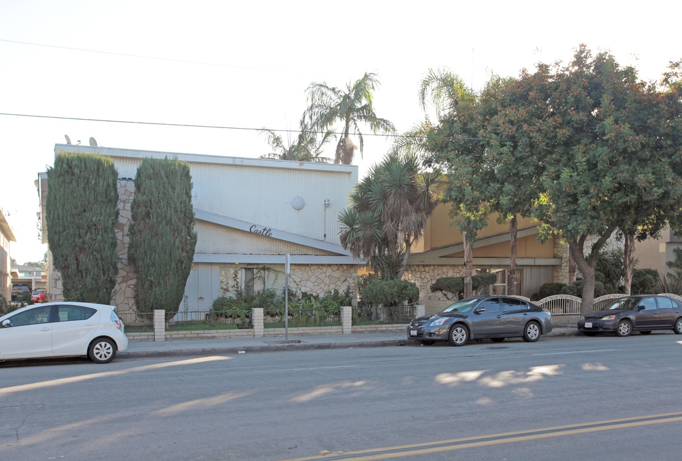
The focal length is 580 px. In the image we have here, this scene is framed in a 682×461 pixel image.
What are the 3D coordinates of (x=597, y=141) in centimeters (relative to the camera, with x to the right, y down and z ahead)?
(840, -290, 1908)

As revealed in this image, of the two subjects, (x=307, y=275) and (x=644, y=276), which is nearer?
(x=307, y=275)

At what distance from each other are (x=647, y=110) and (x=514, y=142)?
420 cm

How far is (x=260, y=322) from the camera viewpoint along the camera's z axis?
19688 millimetres

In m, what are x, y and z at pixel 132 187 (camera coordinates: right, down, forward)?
(-7.72, -1.58, 21.59)

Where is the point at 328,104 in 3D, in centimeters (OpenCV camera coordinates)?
(-65, -654, 3014)

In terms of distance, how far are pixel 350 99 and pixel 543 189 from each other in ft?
42.1

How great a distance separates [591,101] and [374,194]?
27.0ft

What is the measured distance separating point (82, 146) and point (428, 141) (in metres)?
12.9

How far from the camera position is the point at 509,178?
20188 millimetres

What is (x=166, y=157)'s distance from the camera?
65.6 feet

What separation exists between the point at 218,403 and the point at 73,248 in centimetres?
1207

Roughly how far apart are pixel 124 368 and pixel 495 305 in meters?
10.7

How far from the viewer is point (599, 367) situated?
12219 mm

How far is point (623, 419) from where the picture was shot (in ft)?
25.1

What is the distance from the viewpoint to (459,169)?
20.7m

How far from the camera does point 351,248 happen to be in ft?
74.9

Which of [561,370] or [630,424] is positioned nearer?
[630,424]

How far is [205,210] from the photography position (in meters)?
23.2

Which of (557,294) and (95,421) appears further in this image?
(557,294)

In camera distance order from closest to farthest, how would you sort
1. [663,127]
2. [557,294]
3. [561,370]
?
[561,370] → [663,127] → [557,294]

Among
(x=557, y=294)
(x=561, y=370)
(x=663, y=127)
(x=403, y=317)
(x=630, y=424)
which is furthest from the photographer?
(x=557, y=294)

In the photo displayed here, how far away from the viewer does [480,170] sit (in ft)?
69.6
